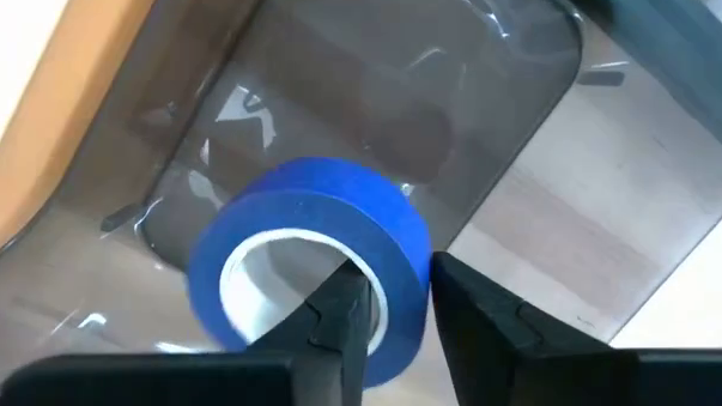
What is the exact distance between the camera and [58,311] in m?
0.17

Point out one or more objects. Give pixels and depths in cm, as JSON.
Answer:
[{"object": "blue tape roll", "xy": [308, 254], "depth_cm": 16.6}]

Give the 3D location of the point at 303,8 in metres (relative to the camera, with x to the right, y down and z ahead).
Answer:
(-0.021, -0.070, 0.140)

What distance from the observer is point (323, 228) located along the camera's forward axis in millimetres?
89

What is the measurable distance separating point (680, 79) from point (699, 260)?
0.329 feet

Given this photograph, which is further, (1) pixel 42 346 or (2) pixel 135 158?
(1) pixel 42 346

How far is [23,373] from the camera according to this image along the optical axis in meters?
0.04

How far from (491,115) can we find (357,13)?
0.221 feet

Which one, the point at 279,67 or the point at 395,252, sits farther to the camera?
the point at 279,67

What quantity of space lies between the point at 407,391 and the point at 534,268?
0.301ft

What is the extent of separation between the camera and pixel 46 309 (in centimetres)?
16.7

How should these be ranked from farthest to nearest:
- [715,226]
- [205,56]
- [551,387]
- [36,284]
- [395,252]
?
[715,226]
[36,284]
[205,56]
[395,252]
[551,387]

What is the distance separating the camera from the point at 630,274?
0.20 meters

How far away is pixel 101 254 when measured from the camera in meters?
0.16

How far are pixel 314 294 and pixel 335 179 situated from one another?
2.8cm

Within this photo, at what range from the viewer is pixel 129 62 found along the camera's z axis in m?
0.14

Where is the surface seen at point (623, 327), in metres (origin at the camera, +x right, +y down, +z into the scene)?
(0.142, 0.068, 0.206)

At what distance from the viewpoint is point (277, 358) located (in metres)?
0.04
